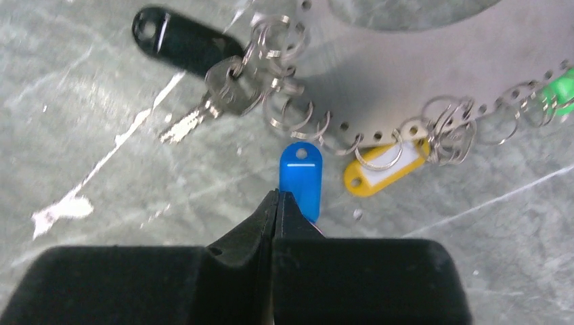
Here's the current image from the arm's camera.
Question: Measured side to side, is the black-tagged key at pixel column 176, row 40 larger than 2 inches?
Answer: Nope

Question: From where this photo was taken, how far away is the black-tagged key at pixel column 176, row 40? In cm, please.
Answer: ~12.4 centimeters

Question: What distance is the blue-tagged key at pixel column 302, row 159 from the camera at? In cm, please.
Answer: ~14.3 centimeters

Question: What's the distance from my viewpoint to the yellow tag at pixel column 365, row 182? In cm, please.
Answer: ~15.7 centimeters

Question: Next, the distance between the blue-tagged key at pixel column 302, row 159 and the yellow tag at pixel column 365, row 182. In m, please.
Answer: ~0.039 meters

